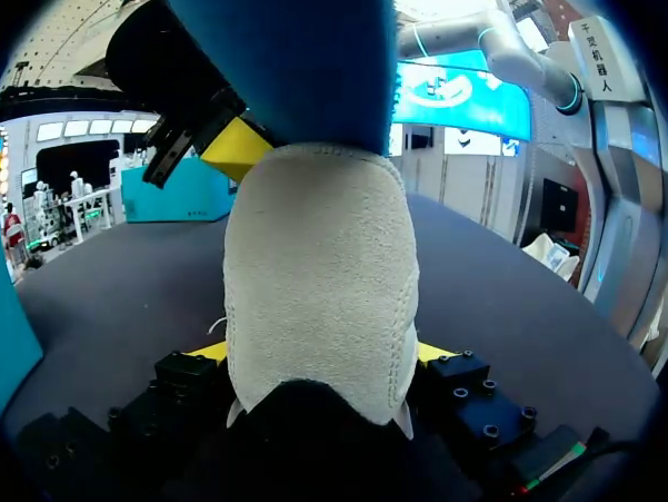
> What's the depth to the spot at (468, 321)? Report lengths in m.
0.182 m
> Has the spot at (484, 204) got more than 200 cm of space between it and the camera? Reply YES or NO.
YES
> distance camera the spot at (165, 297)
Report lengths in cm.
18.6 cm
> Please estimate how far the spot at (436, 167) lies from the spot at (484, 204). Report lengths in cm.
156.9 cm
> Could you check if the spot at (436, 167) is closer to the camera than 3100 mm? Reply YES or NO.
NO
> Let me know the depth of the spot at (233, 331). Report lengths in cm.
6.0 cm
